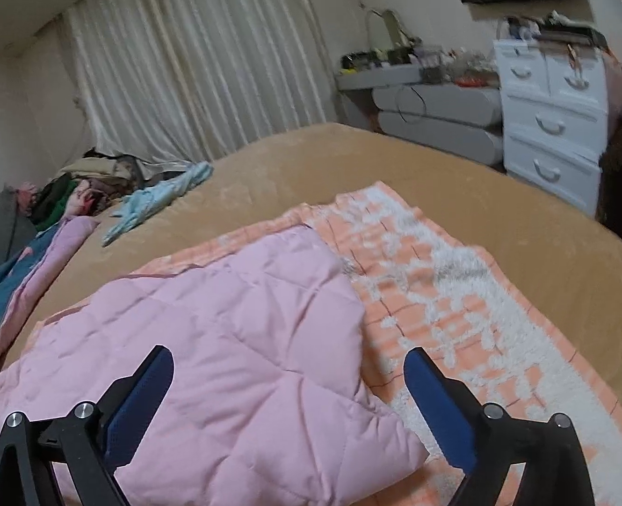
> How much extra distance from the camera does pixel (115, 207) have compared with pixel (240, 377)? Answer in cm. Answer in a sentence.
In this image, pixel (115, 207) is behind pixel (240, 377) by roughly 118.3 cm.
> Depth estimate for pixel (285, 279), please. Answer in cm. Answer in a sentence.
Along the camera's viewing axis, pixel (285, 279) is 25.4 cm out.
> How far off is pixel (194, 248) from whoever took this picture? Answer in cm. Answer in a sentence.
The depth of pixel (194, 248) is 52.5 cm.
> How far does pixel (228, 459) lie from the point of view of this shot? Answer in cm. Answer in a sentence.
The range from the camera to pixel (228, 459) is 13.3 cm.
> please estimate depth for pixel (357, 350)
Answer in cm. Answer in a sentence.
Relative to the camera, pixel (357, 350) sits at a depth of 16.9 cm.
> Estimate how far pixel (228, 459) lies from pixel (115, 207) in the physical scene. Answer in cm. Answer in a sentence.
Going straight from pixel (115, 207) to pixel (228, 459) covers 167.7 cm.
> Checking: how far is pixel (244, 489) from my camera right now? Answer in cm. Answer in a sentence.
By my estimate, pixel (244, 489) is 12.0 cm from the camera.
